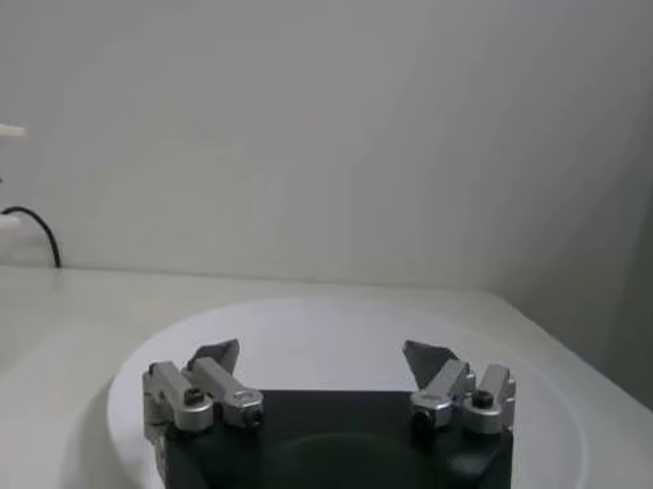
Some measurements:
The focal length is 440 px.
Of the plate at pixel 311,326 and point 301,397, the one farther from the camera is the plate at pixel 311,326.
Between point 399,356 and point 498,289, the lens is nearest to point 399,356.
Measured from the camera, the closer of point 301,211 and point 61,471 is point 61,471.
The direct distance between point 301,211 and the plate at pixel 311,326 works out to 8.6 in.
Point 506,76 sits 22.9 in from the camera.
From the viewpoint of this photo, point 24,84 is 21.7 in away.
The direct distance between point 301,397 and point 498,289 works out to 22.0 in.
